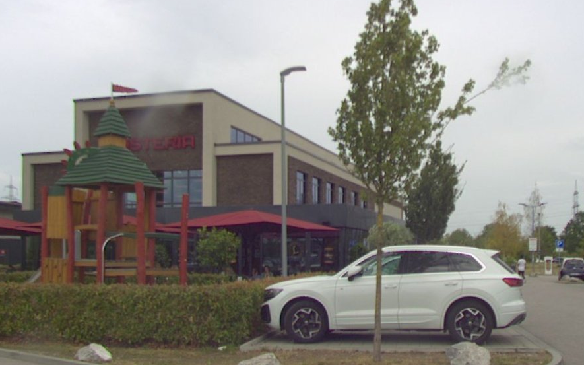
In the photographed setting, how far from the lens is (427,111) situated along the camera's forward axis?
29.8ft

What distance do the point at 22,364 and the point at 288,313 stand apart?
168 inches

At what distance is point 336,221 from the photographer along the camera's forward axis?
25581mm

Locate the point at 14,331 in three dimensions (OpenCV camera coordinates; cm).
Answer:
(-491, 258, 1184)

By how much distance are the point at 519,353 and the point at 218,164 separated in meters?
24.1

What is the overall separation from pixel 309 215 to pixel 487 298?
15490mm

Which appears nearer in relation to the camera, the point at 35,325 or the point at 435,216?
the point at 35,325

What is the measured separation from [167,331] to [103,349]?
1.66 metres

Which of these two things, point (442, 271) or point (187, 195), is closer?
point (442, 271)

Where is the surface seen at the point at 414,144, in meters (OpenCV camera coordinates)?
(1.66, -0.49, 8.92)

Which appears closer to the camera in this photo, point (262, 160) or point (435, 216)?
point (435, 216)

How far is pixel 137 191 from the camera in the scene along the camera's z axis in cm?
1647

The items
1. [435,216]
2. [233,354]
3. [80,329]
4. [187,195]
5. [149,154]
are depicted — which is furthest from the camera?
[149,154]

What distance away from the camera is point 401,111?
29.5 ft

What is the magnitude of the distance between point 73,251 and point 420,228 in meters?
14.4

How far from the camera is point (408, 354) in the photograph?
1005cm

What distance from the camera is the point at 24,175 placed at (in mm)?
36331

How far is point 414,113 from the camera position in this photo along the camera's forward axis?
343 inches

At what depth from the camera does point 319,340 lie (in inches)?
448

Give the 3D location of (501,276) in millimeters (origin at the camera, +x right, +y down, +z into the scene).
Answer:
(3565, 1535, 10871)

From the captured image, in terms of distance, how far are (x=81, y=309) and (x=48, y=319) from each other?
0.66m

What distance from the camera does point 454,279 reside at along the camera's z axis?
11.0 metres

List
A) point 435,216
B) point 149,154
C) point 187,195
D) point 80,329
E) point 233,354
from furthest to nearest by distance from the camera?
point 149,154 → point 435,216 → point 187,195 → point 80,329 → point 233,354
